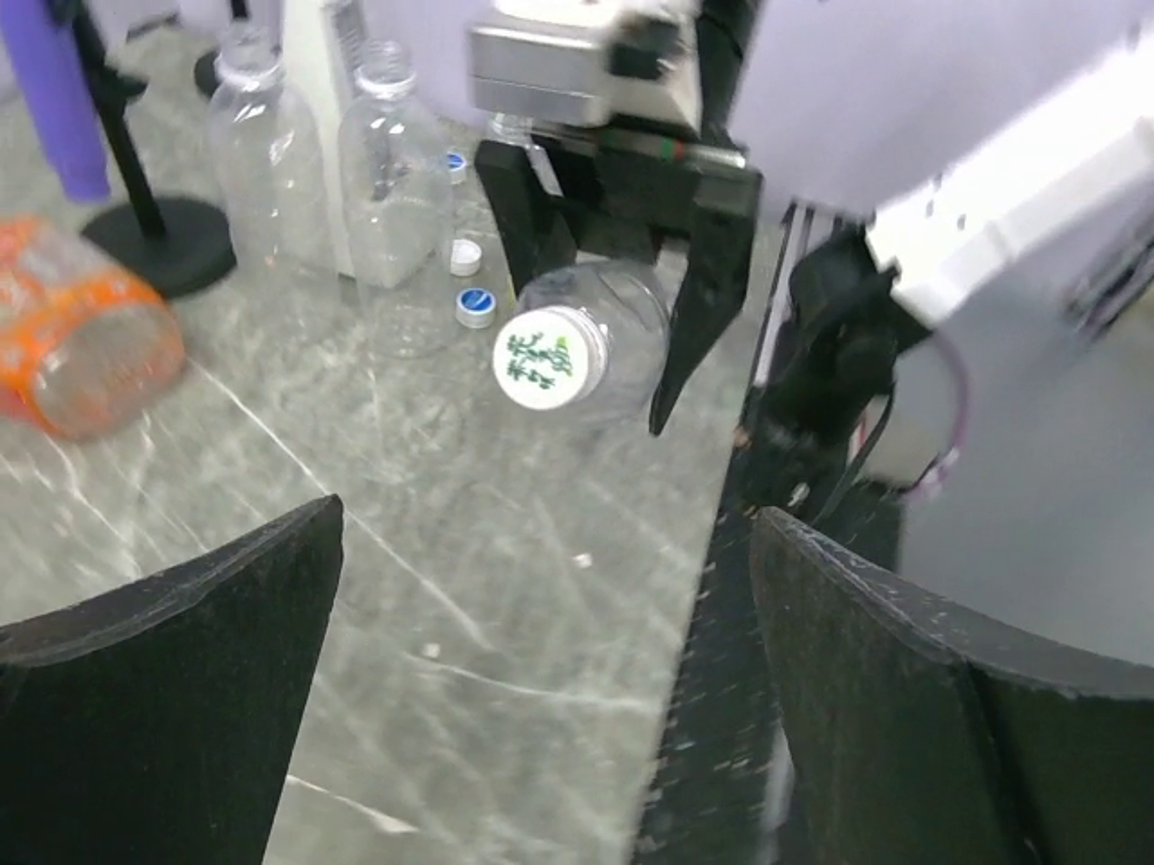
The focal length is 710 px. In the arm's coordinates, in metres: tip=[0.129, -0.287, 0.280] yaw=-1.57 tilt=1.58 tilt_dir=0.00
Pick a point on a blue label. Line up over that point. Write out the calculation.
Blue label: pixel (475, 298)
Spot straight below the gripper: (481, 807)
Error right in the image: about -0.040 m
Error up in the image: about 0.352 m
Image right, in the arm's axes = (cos(yaw), sin(yaw)) = (cos(-1.57), sin(-1.57)) = (0.001, -1.000)
Image up, in the arm's axes = (-sin(yaw), cos(yaw)) = (1.000, 0.001)
Move = error right * image right + error up * image up = -0.040 * (0.001, -1.000) + 0.352 * (1.000, 0.001) = (0.352, 0.040) m
Goal = tip + move = (0.129, -0.287) + (0.352, 0.040) = (0.481, -0.247) m
Distance to move = sqrt(0.352^2 + 0.040^2) = 0.354 m
Lined up before the move (within 0.02 m)? 0.354 >= 0.02, so no
